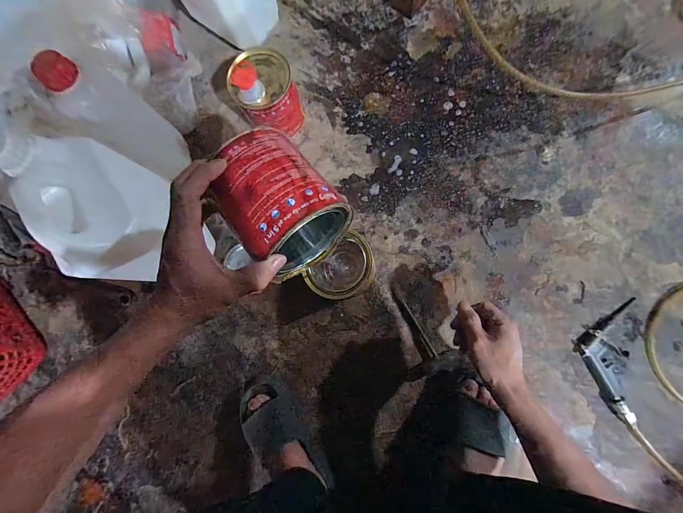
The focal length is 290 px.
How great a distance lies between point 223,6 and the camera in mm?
529

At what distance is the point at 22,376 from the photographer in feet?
1.922

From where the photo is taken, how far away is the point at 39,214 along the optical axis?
337 mm

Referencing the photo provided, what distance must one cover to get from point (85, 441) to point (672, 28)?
1059mm

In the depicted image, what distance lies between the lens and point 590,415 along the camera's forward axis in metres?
0.509

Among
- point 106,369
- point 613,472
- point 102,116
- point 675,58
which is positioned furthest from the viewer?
point 675,58

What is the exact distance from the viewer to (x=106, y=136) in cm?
44.7

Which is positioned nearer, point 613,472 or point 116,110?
point 116,110

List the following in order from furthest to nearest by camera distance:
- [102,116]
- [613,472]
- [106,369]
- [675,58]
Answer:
[675,58] > [613,472] > [102,116] > [106,369]

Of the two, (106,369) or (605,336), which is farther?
(605,336)

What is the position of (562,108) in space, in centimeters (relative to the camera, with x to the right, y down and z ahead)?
(42.0, -28.1, 56.0)

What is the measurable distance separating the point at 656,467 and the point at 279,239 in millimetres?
715

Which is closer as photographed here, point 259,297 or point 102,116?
point 102,116

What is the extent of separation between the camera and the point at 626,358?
501 millimetres

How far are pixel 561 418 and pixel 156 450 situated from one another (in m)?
0.758

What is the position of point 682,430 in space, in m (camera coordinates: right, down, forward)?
(0.565, 0.288, 0.488)

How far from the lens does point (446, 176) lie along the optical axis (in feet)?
1.875

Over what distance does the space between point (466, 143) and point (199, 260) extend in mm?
535

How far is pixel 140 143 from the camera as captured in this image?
1.626 ft

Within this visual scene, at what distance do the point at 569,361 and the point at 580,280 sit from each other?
0.478 ft

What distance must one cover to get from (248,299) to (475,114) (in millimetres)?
574

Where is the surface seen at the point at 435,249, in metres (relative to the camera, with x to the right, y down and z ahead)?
(0.178, -0.014, 0.560)

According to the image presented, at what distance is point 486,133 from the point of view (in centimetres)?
57.2
